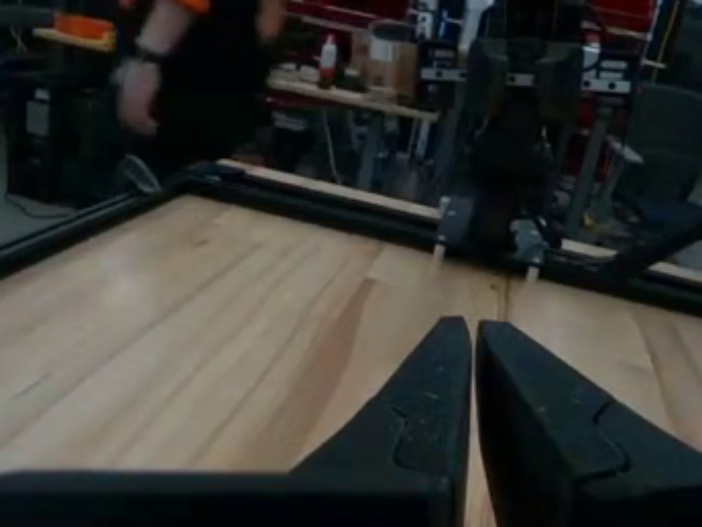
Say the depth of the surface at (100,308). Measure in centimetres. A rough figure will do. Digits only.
51

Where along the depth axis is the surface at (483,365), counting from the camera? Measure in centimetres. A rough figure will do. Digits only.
10

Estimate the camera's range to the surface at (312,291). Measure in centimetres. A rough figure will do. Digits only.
60

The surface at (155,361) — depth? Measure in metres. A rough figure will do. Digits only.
0.46

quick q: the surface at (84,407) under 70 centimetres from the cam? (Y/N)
Y

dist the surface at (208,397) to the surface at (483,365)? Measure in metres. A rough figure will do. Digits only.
0.36

